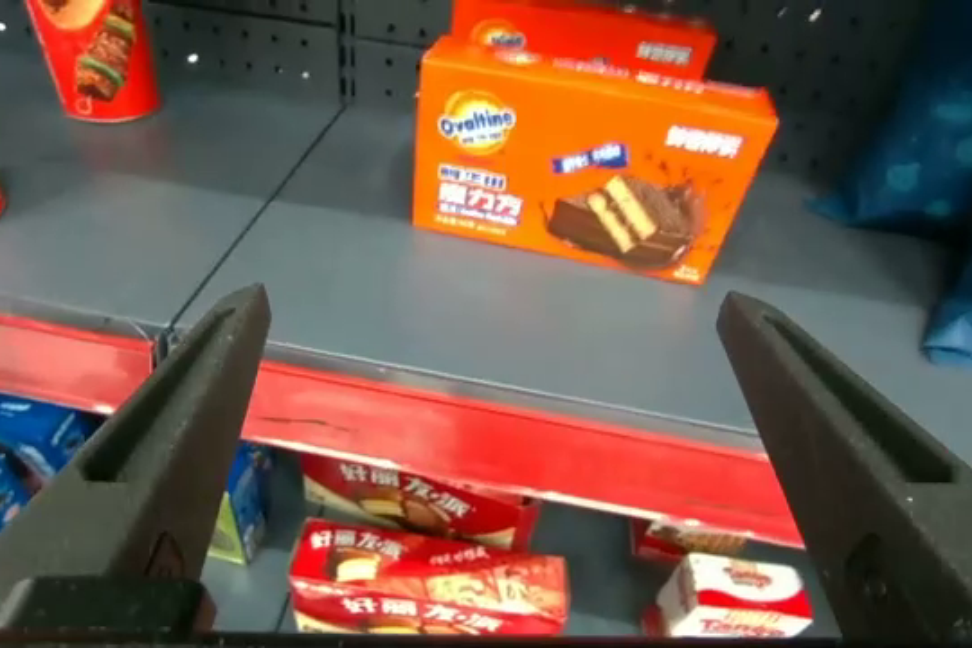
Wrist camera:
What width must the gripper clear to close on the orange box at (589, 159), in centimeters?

Just about 10.1 cm.

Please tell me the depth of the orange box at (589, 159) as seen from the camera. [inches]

The camera is 11.9 in from the orange box at (589, 159).

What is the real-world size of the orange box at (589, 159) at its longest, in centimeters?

Probably 17.0 cm.

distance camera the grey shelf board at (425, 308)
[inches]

The camera is 11.8 in from the grey shelf board at (425, 308).

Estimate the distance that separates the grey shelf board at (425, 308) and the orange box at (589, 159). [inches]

Roughly 4.5 in.

